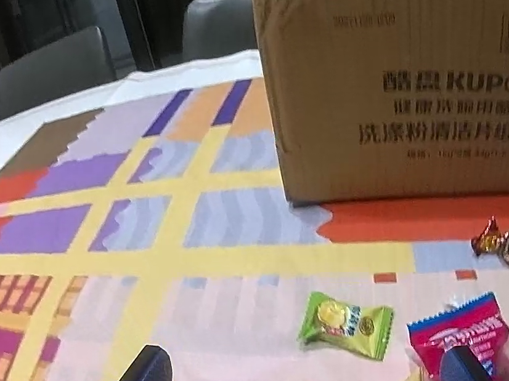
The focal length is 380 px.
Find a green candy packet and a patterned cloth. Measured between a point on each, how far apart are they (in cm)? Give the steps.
Green candy packet: pixel (347, 325), depth ≈ 18.8 cm
Patterned cloth: pixel (126, 211), depth ≈ 30.0 cm
Difference in the image plane ≈ 19.0 cm
Depth difference = 30.0 - 18.8 = 11.2 cm
Total distance = √(difference in the image plane² + depth difference²) = √(19.0² + 11.2²) = 22.1 cm
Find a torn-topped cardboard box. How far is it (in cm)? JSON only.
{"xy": [434, 88], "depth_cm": 19.9}
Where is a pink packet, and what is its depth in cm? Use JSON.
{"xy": [458, 331], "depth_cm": 16.0}
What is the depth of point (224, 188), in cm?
30.2
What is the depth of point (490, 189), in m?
0.252
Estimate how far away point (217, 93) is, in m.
0.458
